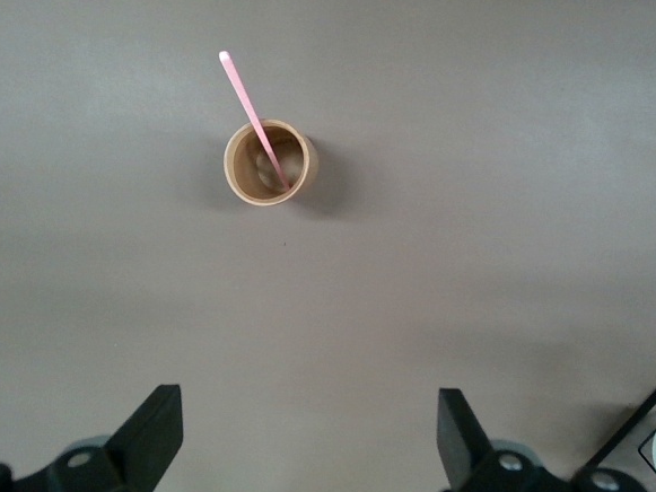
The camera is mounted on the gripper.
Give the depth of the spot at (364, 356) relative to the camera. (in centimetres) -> The depth is 58.3 centimetres.
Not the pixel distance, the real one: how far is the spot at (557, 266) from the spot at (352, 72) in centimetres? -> My estimate is 35.3 centimetres.
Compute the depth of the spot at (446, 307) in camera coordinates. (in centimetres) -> I'd estimate 56.4 centimetres.
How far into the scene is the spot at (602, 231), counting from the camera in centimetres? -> About 53.4 centimetres from the camera.
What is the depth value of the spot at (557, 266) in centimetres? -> Roughly 54.6 centimetres.
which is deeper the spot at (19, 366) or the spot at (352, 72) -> The spot at (19, 366) is more distant.
